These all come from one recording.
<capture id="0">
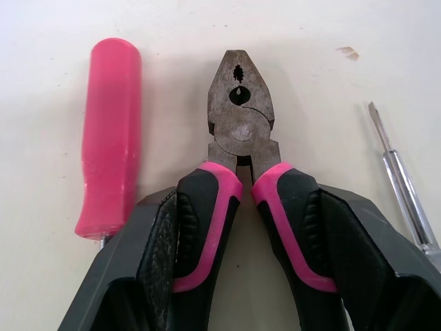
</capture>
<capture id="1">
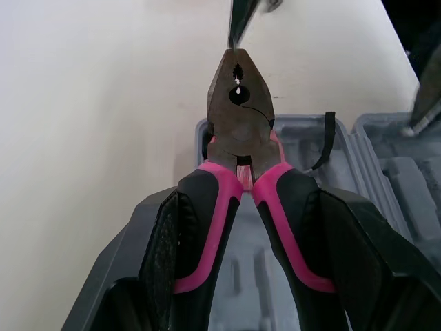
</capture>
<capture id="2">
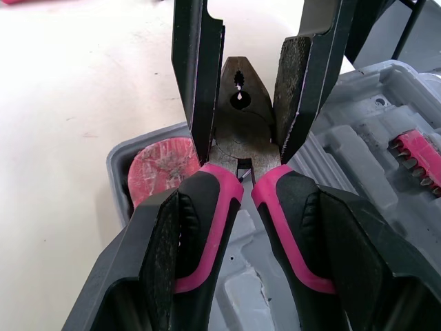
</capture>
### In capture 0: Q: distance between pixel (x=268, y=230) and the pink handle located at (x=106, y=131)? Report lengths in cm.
The real-world distance between pixel (x=268, y=230) and the pink handle located at (x=106, y=131) is approximately 6.8 cm.

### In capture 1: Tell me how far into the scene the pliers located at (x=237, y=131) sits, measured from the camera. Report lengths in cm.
Along the camera's viewing axis, the pliers located at (x=237, y=131) are 10.7 cm out.

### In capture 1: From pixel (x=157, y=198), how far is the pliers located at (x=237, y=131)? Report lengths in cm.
Straight-line distance, pixel (x=157, y=198) to the pliers located at (x=237, y=131): 4.8 cm.

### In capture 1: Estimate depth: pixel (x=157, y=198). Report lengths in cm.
Relative to the camera, pixel (x=157, y=198) sits at a depth of 7.1 cm.

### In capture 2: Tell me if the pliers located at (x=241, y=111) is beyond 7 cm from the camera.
Yes

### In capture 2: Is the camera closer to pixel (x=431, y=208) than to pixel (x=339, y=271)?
No

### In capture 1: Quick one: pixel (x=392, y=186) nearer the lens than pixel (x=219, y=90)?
No

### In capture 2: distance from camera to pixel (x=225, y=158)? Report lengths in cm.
Pixel (x=225, y=158) is at a depth of 9.5 cm.

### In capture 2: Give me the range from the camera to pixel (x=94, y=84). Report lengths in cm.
The photo places pixel (x=94, y=84) at a depth of 24.4 cm.

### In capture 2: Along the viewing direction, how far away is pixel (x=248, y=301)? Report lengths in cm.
From the lens, pixel (x=248, y=301) is about 14.4 cm away.

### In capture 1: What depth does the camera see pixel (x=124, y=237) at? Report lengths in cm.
The depth of pixel (x=124, y=237) is 5.9 cm.

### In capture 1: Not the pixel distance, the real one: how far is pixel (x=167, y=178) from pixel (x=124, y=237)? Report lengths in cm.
The vector from pixel (x=167, y=178) to pixel (x=124, y=237) has a length of 15.7 cm.

